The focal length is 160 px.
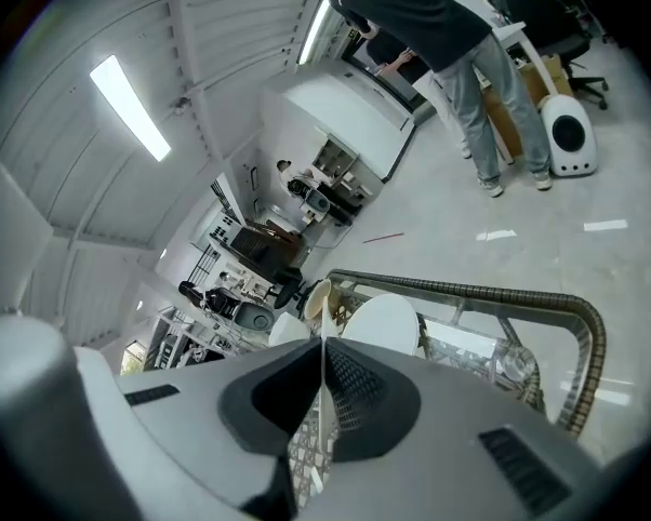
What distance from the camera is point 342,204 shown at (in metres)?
2.989

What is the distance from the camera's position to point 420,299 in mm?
228

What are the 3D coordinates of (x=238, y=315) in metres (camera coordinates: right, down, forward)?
(-0.960, 0.604, 1.631)

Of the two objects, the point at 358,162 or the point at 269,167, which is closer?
the point at 358,162

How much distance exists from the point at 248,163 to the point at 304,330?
16.110ft

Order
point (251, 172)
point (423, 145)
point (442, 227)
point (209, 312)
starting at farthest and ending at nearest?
point (251, 172) → point (423, 145) → point (209, 312) → point (442, 227)

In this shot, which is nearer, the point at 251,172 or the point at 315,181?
the point at 315,181

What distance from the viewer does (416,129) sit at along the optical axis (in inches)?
118.35

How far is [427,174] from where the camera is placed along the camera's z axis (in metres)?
1.680

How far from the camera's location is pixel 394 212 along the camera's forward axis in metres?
1.901

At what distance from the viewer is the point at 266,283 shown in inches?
185.10

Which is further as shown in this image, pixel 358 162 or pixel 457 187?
pixel 358 162

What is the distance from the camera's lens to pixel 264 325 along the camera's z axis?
1.719 metres

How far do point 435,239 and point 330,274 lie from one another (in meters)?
1.005

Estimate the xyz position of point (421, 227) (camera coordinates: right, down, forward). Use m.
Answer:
(0.861, -0.297, 1.333)

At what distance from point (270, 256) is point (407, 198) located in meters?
2.000

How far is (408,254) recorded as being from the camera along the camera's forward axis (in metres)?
1.296

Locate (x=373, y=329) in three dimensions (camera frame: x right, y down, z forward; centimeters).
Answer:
(8.3, 11.9, 26.3)

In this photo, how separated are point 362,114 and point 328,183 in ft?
5.205

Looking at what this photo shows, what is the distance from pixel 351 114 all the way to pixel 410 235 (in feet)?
8.889

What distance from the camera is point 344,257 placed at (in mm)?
2371

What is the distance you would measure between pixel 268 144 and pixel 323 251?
2.897m

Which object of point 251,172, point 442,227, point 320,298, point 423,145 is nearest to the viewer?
point 320,298
